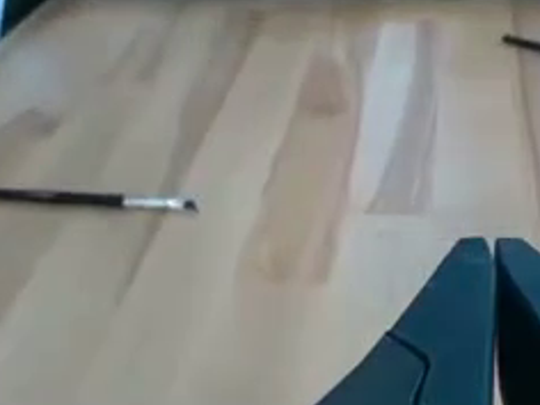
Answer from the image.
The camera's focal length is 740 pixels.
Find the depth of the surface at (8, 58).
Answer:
About 55.5 centimetres from the camera.
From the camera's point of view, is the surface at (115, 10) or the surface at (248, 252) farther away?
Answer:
The surface at (115, 10) is further away.
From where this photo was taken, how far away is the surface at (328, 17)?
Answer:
It's about 56.2 centimetres away.
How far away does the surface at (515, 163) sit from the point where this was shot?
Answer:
About 38.4 centimetres from the camera.
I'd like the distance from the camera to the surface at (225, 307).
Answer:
33.1 centimetres.
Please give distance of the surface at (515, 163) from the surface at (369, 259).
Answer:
Around 10.6 centimetres, point to point.
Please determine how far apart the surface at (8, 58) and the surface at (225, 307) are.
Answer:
approx 31.0 centimetres
